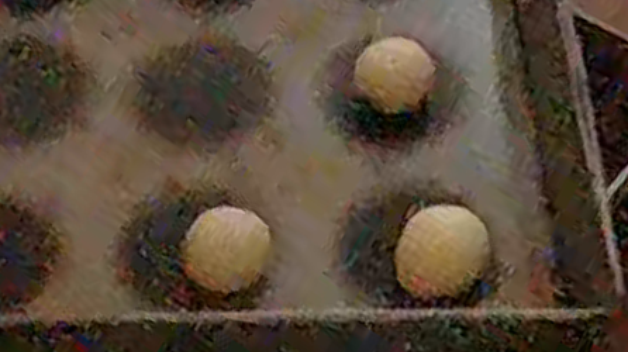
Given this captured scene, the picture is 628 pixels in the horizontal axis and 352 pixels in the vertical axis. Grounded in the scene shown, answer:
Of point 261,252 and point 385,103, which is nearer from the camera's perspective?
point 261,252

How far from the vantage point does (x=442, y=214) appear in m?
0.583

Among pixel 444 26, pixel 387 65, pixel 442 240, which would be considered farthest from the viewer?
pixel 444 26

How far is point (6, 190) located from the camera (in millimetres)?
593

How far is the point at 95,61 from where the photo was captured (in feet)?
2.164

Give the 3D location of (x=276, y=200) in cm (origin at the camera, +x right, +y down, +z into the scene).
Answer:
(-2.2, 1.4, 62.7)

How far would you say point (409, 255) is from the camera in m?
0.575

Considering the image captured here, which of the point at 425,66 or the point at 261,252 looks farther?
the point at 425,66

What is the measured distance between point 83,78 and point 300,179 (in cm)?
14.6

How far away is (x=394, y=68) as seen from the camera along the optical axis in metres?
0.649

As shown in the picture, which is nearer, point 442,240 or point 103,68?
point 442,240

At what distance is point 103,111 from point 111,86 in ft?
0.067

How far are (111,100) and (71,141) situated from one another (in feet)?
0.132

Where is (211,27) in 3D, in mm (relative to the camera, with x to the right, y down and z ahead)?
(-66, -96, 697)

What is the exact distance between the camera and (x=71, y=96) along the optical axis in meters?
0.643

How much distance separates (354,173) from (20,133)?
0.642ft

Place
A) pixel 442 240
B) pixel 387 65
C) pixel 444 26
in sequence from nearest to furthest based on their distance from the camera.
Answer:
1. pixel 442 240
2. pixel 387 65
3. pixel 444 26

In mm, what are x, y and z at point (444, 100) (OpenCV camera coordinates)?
(78, -45, 649)

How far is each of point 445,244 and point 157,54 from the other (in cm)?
22.5

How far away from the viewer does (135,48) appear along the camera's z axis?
0.677 metres

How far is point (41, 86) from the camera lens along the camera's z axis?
63.8cm

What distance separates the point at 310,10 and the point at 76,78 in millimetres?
161

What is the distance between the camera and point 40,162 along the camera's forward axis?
2.010 ft
